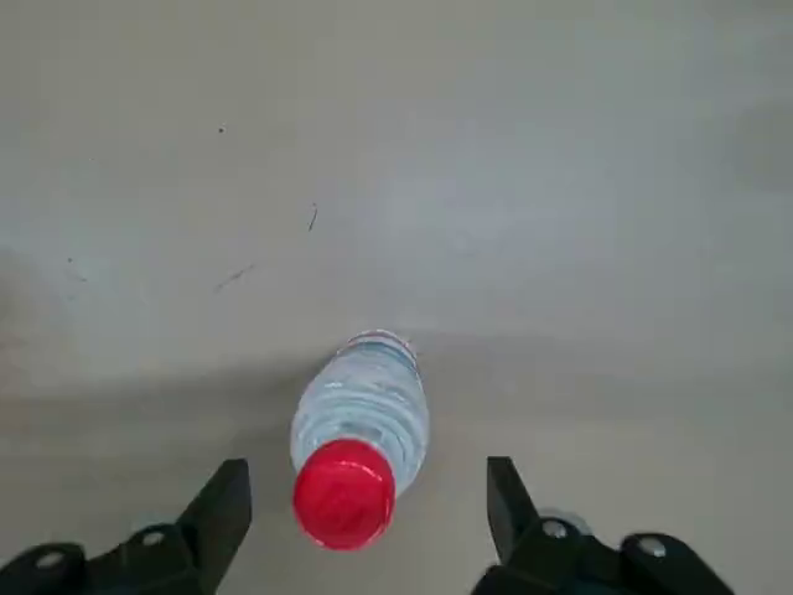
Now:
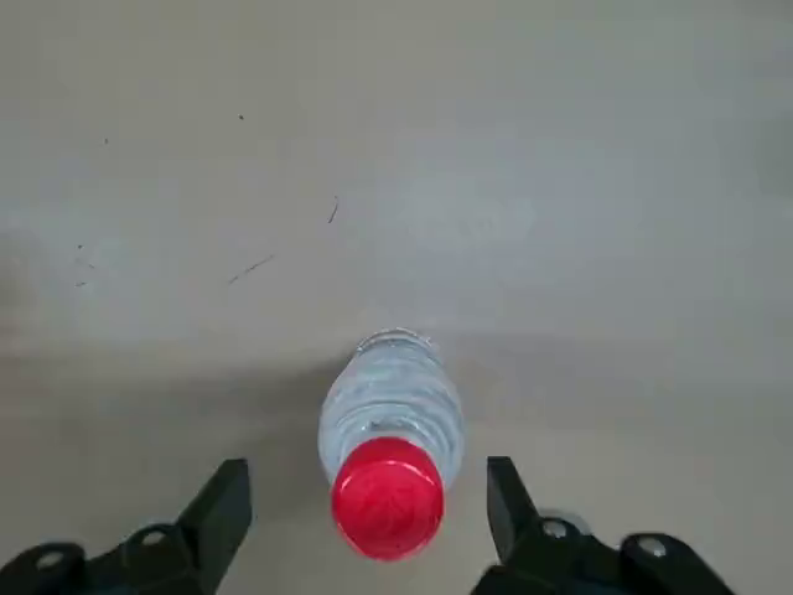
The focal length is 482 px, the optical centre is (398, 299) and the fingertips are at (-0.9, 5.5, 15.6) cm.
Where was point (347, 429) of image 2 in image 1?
[316, 431]
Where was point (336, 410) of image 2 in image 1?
[305, 414]
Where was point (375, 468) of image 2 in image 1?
[330, 469]
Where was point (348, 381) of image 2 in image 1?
[318, 386]
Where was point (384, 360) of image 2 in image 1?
[354, 365]
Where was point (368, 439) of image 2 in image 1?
[328, 441]
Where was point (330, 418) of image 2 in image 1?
[299, 421]
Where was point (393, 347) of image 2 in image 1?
[364, 352]
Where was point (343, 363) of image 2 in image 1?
[321, 366]
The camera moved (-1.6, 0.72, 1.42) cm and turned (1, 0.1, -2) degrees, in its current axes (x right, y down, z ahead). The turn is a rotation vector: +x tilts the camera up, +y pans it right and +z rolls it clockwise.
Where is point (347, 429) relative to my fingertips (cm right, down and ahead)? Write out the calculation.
Same point in image 1: (316, 431)
Lens distortion: small
With the camera's turn undone = (316, 431) rotated by (-1, -0.1, 2) degrees = (310, 437)
Parallax in x = 310 - 347 = -37 px
Pixels from centre = 310 - 398 = -88 px
Depth = (focal length · move right - pixels from centre · move ahead) / parallax = (482 · (-1.6) - (-88) · 1.42) / (-37) = (-771.2 - (-124.96)) / (-37) = -646.24 / (-37) = 17.5 cm
Right of the camera = (x - centre x) · depth / focal length = (347 - 398) · 17.5 / 482 = -1.9 cm
Down from the camera = (y - centre y) · depth / focal length = (429 - 299) · 17.5 / 482 = 4.7 cm
Offset = (right, down, depth) - fingertips = (-1.9, 4.7, 17.5) - (-0.9, 5.5, 15.6) = (-1.0, -0.8, 1.9) cm
Would closing now pinch that exact spot? no
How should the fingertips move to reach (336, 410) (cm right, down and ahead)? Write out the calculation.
Same point in image 1: (305, 414)
Lens distortion: small
With the camera's turn undone = (305, 414) rotated by (-1, -0.1, 2) degrees = (300, 420)
Parallax in x = 300 - 336 = -36 px
Pixels from centre = 300 - 398 = -98 px
Depth = (focal length · move right - pixels from centre · move ahead) / parallax = (482 · (-1.6) - (-98) · 1.42) / (-36) = (-771.2 - (-139.16)) / (-36) = -632.04 / (-36) = 17.6 cm
Right of the camera = (x - centre x) · depth / focal length = (336 - 398) · 17.6 / 482 = -2.3 cm
Down from the camera = (y - centre y) · depth / focal length = (410 - 299) · 17.6 / 482 = 4.1 cm
Offset = (right, down, depth) - fingertips = (-2.3, 4.1, 17.6) - (-0.9, 5.5, 15.6) = (-1.4, -1.4, 2.0) cm
Would closing now pinch that exact spot? no
